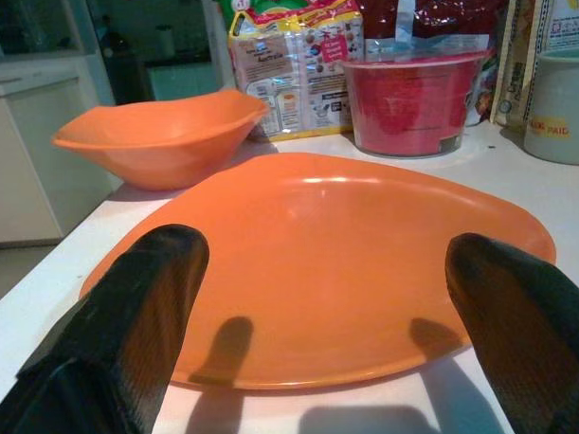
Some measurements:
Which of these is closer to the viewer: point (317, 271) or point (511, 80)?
point (317, 271)
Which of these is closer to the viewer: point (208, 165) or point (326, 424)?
point (326, 424)
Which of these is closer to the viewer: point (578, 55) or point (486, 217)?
point (486, 217)
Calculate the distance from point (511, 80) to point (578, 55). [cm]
6.8 cm
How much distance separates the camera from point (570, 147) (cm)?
30.1 cm
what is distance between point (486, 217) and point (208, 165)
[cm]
21.0 cm
